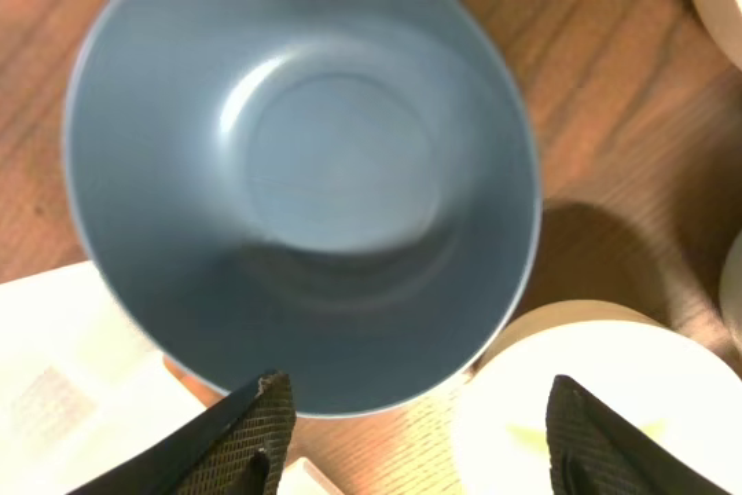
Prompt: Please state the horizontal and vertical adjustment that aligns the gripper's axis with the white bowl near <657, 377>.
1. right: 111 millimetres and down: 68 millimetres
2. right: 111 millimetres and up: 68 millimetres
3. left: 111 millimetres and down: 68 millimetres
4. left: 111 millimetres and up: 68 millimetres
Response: 1

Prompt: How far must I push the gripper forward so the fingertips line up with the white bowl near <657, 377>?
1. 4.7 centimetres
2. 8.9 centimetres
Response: 2

